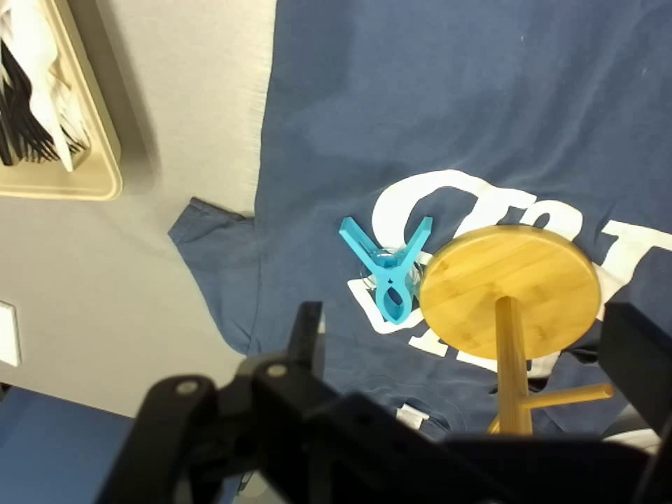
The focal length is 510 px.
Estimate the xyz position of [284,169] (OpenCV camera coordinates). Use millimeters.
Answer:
(-44, -71, 448)

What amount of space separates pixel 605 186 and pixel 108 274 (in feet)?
1.675

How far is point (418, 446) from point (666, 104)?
1.191 ft

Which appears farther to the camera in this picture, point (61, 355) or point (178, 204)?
point (61, 355)

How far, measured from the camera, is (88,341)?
2.248 feet

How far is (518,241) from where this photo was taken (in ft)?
1.407

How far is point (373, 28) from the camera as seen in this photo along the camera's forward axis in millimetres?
359

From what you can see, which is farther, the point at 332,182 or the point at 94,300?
the point at 94,300

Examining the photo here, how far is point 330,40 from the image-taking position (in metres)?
0.370

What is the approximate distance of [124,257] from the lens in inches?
22.31

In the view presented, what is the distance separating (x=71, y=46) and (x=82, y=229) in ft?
0.747

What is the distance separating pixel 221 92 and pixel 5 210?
302mm

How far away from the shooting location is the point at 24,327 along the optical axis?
691 mm

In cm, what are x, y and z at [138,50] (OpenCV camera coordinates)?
(-15.3, -15.7, 40.8)

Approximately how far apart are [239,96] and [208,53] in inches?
1.48

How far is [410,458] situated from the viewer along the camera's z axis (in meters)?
0.082

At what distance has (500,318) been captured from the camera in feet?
1.483

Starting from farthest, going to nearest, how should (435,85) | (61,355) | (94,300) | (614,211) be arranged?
(61,355) → (94,300) → (614,211) → (435,85)

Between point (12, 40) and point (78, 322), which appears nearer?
point (12, 40)

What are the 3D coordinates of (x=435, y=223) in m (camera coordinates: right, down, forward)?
(0.088, -0.025, 0.450)

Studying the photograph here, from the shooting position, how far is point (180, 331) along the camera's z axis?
0.630 m

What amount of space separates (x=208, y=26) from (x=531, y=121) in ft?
0.817

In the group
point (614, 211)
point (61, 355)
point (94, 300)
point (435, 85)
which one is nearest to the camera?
point (435, 85)
